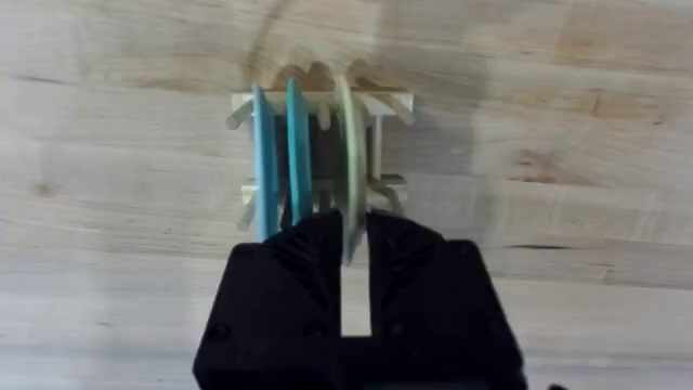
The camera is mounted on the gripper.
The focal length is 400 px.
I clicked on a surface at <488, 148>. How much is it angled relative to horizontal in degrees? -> 0 deg
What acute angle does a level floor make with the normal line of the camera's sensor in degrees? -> 68 deg
